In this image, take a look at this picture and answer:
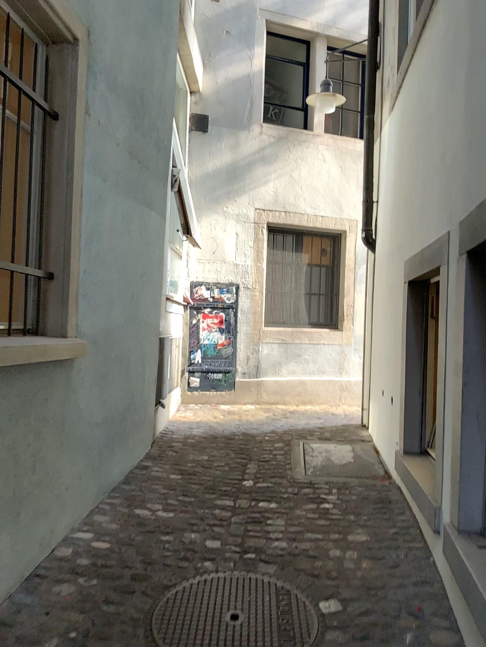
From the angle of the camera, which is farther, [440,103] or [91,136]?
[91,136]

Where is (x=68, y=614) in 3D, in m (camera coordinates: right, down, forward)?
(-0.71, 1.19, 2.19)

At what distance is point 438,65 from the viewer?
2904mm

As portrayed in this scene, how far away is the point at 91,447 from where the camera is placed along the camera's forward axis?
10.3 feet

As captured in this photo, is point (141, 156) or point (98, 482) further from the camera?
point (141, 156)

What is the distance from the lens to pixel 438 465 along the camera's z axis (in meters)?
2.40

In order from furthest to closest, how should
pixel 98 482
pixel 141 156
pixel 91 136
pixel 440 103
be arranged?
1. pixel 141 156
2. pixel 98 482
3. pixel 91 136
4. pixel 440 103

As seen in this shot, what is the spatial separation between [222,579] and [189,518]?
2.24 ft

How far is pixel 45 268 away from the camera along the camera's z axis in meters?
2.67

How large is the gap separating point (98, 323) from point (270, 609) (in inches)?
69.9

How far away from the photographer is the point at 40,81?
8.89 ft

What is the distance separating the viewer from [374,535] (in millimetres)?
2953

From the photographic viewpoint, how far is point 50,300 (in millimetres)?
2688

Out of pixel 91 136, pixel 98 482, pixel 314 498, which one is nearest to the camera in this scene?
pixel 91 136

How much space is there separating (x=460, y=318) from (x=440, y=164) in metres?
0.90

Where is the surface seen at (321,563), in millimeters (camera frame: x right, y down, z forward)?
(383, 1199, 2676)

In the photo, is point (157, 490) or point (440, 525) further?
point (157, 490)

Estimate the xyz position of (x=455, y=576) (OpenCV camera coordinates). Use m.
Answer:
(0.78, 0.94, 2.00)

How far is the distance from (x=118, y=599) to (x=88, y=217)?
74.5 inches

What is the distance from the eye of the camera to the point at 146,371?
4.29 metres

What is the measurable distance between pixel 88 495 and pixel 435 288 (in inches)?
93.5

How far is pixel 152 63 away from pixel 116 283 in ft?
6.38

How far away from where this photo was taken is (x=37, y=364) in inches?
98.9
